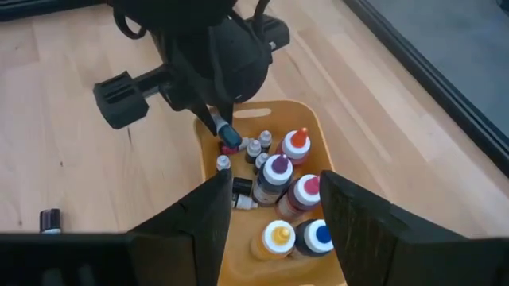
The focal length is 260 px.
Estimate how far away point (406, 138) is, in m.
0.400
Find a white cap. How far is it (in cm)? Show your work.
Position in the image: (316, 234)
Endpoints: (312, 223), (322, 253)
Size in pixels = sqrt((322 - 312)^2 + (253 - 223)^2) = 32 px
Real size ≈ 2.6 cm
Distance = focal length * real size / size in pixels = 260 * 2.6 / 32 = 21.1 cm
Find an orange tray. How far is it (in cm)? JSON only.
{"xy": [280, 116], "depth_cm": 32.6}
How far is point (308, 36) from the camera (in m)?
0.487
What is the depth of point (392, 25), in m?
0.499
